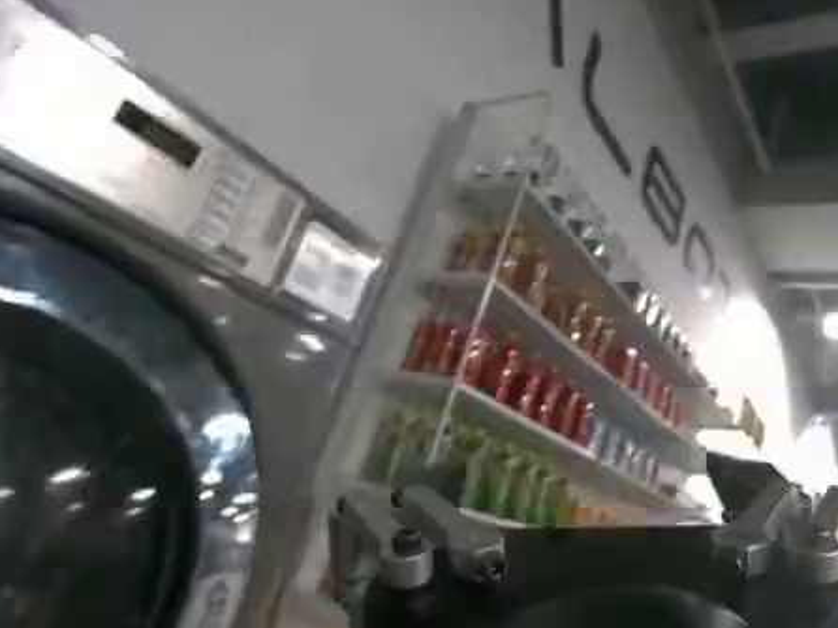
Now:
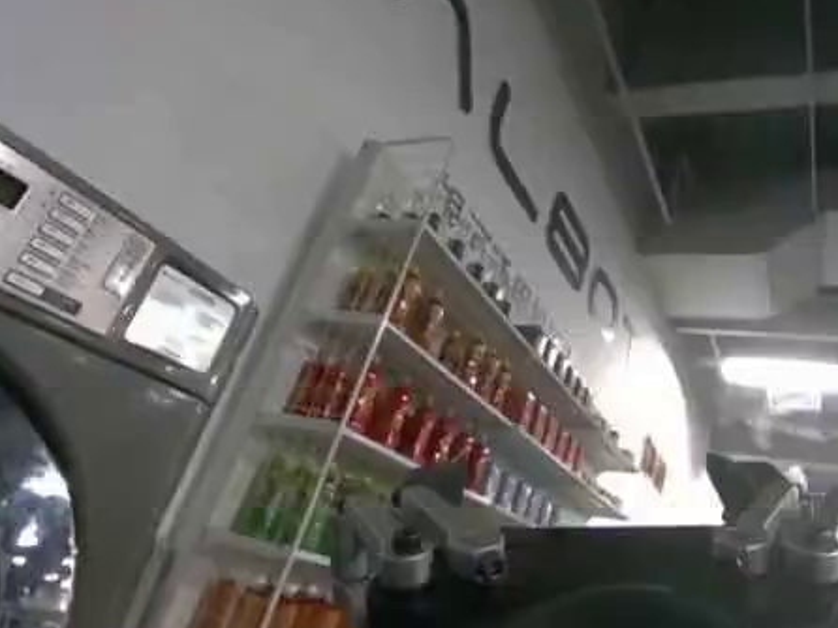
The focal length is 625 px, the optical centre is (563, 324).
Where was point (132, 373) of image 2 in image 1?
[290, 322]
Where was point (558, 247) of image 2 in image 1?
[653, 201]
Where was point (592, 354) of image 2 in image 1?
[690, 311]
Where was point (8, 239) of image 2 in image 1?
[189, 198]
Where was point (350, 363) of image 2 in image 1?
[460, 321]
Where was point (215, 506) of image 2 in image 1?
[346, 455]
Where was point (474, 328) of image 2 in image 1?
[576, 285]
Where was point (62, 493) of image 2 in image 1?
[247, 431]
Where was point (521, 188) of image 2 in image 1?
[615, 143]
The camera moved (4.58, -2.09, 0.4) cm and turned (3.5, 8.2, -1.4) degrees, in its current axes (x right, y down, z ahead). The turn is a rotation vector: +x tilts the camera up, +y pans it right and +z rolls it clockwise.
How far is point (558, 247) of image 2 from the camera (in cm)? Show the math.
Same point in image 1: (653, 201)
Lens distortion: small
With the camera's turn undone = (653, 201) rotated by (-3.5, -8.2, 1.4) degrees = (565, 242)
Parallax in x = 565 - 558 = 7 px, too small to triangulate
Depth ≈ 373.2 cm
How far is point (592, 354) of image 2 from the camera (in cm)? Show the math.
Same point in image 1: (690, 311)
Lens distortion: small
With the camera's turn undone = (690, 311) rotated by (-3.5, -8.2, 1.4) degrees = (599, 351)
Parallax in x = 599 - 592 = 7 px, too small to triangulate
Depth ≈ 436.7 cm
